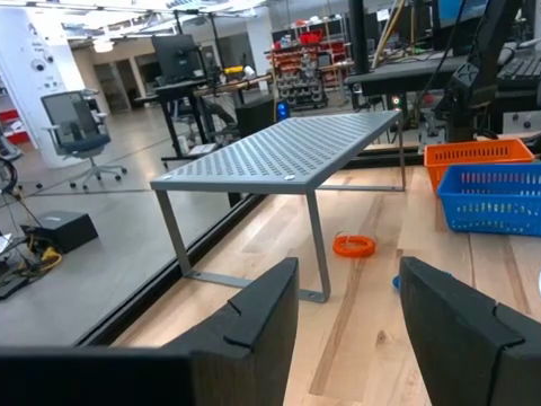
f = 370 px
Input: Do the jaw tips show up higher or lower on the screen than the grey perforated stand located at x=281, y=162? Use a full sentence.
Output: In the picture, the jaw tips appear lower than the grey perforated stand located at x=281, y=162.
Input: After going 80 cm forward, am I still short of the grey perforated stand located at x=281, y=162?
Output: no
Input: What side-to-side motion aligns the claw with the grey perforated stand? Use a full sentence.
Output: Lining my fingers up with the grey perforated stand takes a sideways move of 5.2 cm left.
